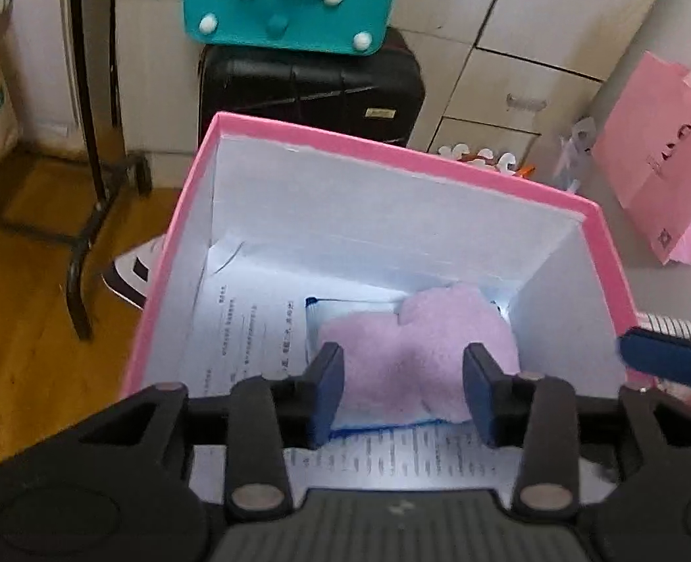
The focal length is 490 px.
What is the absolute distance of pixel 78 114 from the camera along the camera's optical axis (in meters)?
1.06

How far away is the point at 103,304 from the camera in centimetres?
94.7

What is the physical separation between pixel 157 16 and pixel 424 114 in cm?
59.8

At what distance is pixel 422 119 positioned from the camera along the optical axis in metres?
1.03

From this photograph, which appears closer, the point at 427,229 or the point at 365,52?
the point at 427,229

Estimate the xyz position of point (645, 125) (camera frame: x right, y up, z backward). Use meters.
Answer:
(0.532, 0.272, -0.727)

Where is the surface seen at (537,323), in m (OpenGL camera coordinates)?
(0.116, -0.027, -0.281)

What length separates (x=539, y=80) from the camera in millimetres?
946

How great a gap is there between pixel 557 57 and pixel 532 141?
0.24 m

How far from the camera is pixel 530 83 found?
94.9 centimetres

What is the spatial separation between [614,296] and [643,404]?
153 mm

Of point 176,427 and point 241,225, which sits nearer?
point 176,427

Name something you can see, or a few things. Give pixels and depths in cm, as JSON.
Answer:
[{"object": "pink paper bag", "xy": [677, 163], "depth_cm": 65.4}, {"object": "pink box", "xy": [394, 150], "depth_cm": 22.2}, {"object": "lilac plush cloth", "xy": [427, 354], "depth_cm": 23.1}]

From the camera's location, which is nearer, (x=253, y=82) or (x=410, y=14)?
(x=253, y=82)

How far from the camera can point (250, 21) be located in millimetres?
619

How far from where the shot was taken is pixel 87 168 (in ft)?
3.68

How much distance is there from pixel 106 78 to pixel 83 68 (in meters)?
0.50

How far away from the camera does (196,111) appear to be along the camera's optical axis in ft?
3.16
